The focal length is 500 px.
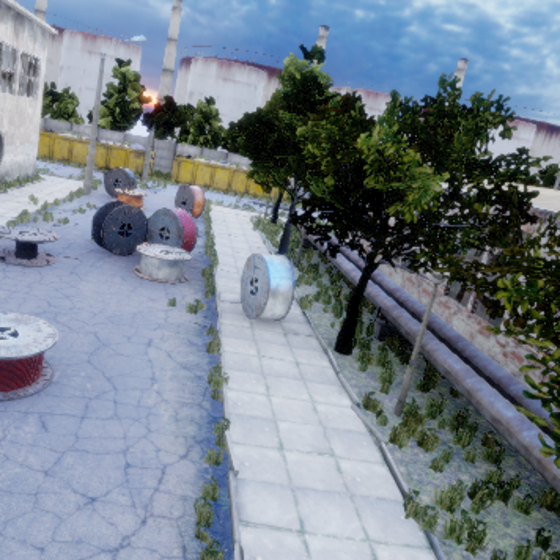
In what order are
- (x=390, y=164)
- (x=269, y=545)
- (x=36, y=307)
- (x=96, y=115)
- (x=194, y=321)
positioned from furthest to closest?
(x=96, y=115) > (x=194, y=321) > (x=36, y=307) > (x=390, y=164) > (x=269, y=545)

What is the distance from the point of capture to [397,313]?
1569cm

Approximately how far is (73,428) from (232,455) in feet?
9.16

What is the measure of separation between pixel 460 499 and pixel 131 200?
25952 mm

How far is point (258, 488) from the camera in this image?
8.21 meters

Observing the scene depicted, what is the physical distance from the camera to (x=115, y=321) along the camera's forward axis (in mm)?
13271

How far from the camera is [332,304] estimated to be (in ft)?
64.2

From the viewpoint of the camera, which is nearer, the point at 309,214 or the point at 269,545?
the point at 269,545

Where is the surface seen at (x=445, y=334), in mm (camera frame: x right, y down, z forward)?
(4561, 1489, 14844)

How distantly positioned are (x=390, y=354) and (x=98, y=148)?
40456mm

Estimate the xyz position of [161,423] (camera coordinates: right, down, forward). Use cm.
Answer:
(-225, 267, 929)

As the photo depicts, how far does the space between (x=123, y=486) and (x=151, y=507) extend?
1.90 feet

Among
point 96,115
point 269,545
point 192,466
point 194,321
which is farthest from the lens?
point 96,115

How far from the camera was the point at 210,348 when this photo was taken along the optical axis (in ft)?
41.7

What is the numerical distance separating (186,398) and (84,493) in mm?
3393

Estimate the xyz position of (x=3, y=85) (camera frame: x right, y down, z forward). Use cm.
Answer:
(-3059, -2154, 5180)

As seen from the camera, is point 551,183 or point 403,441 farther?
point 551,183

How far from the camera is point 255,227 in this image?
3165cm

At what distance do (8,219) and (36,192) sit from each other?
8.43 metres

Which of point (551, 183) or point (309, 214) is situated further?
point (551, 183)

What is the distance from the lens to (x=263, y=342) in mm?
14310

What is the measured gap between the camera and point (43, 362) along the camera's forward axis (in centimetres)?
1022

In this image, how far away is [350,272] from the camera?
66.5ft
